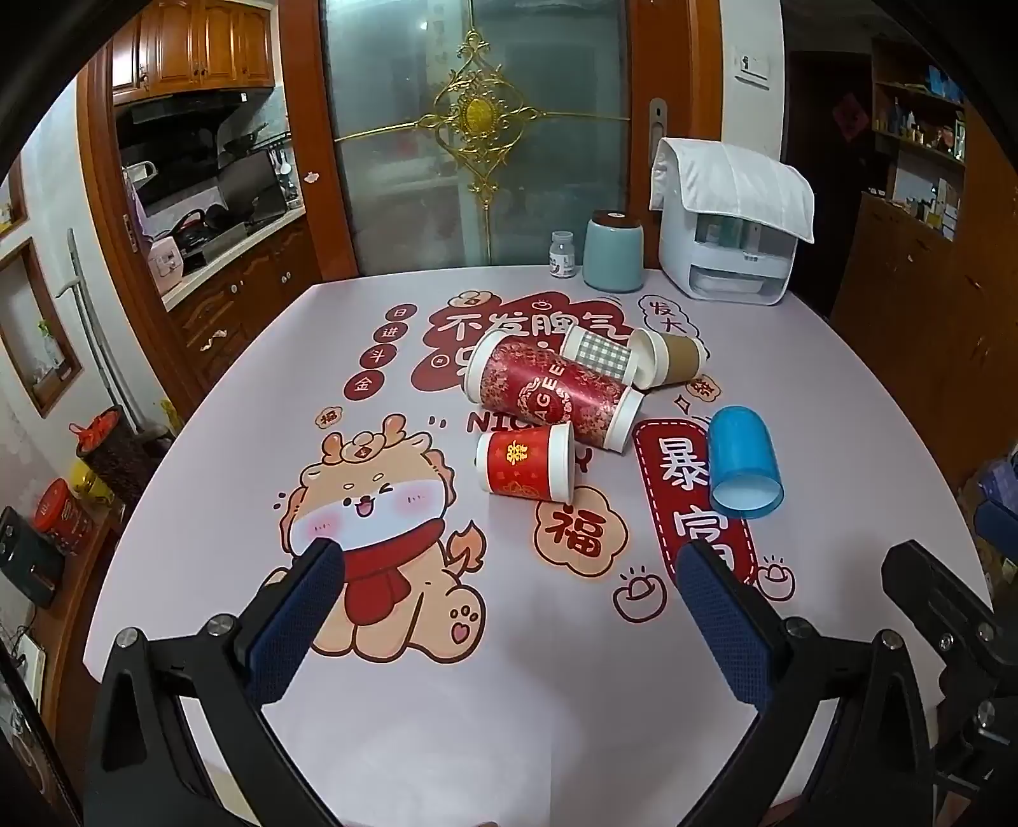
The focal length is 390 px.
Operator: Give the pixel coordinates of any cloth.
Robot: (735, 187)
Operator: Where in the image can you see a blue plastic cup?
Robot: (743, 462)
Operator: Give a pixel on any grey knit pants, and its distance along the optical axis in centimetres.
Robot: not visible
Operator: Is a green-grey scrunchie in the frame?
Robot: nope
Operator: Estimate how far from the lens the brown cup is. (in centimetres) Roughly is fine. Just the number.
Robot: 42
